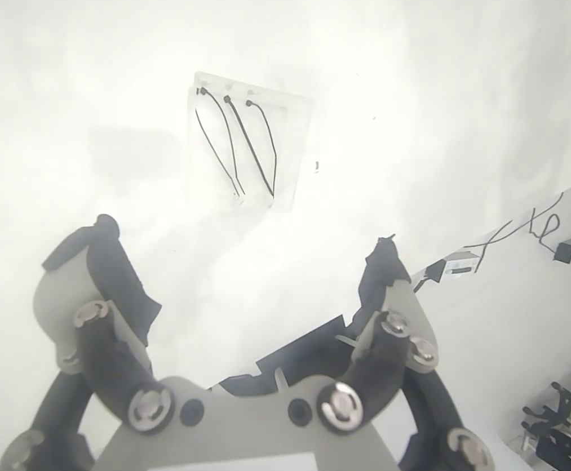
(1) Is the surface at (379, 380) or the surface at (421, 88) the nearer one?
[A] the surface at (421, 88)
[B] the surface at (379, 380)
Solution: [B] the surface at (379, 380)
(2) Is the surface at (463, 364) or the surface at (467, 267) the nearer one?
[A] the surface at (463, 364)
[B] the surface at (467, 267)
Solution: [B] the surface at (467, 267)
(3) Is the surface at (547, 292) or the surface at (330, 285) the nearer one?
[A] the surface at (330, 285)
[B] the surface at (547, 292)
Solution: [A] the surface at (330, 285)
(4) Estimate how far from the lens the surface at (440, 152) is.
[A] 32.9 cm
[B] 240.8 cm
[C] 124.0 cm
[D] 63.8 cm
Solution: [A] 32.9 cm
